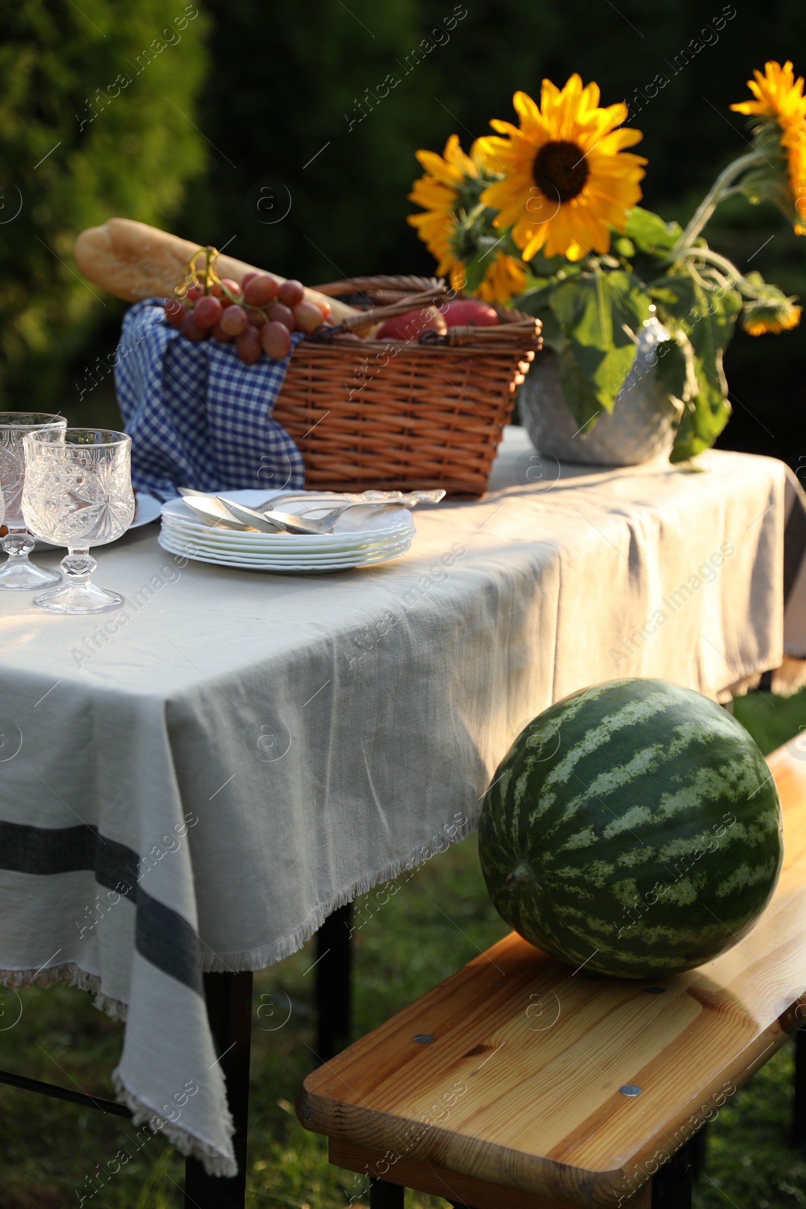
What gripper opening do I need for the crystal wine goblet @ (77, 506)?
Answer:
Around 0.09 m.
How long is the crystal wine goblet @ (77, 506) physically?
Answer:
Around 0.15 m.
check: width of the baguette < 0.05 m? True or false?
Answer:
False.
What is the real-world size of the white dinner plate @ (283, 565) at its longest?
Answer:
Around 0.21 m.
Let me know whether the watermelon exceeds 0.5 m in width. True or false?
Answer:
False.
